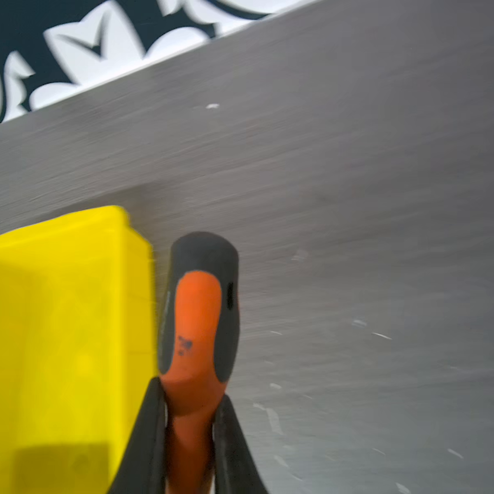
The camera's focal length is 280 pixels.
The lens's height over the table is 10.4 inches.
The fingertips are 6.4 inches off the table.
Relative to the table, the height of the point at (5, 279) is 2.2 inches.
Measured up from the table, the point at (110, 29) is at 1.8 inches.
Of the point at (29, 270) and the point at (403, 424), the point at (29, 270) is higher.
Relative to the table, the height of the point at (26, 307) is 1.1 inches.
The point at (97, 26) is 2.1 inches above the table.
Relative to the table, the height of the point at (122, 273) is 3.0 inches.
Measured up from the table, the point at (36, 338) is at 0.7 inches.
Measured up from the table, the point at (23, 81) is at 1.2 inches.
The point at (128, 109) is 0.0 inches above the table.
